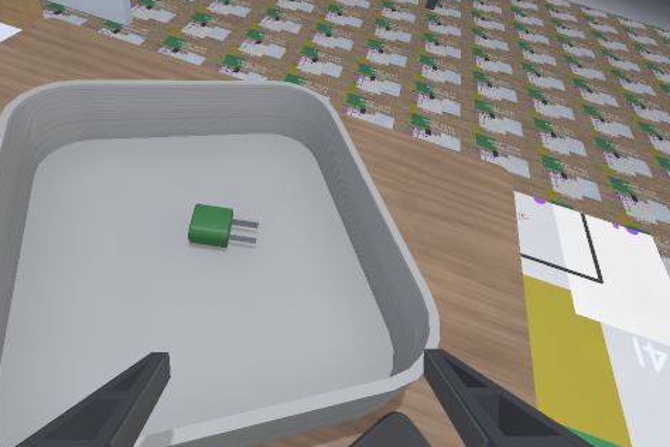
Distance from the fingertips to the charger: 5.8 inches.
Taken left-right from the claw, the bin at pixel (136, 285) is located 3.6 inches to the left.
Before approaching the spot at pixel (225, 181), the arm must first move 2.0 inches to the left and 1.5 inches up.
